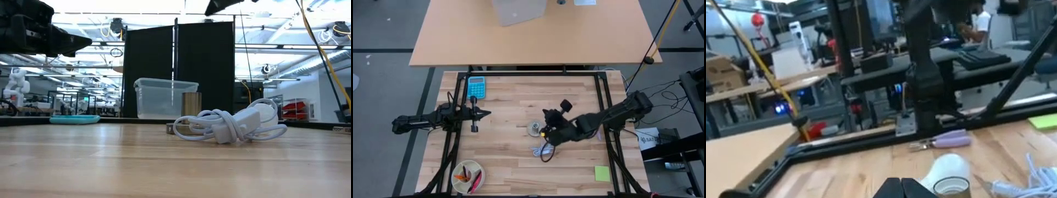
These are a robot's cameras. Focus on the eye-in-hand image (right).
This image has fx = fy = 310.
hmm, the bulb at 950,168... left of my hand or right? right
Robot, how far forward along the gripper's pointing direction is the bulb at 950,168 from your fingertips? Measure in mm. 296
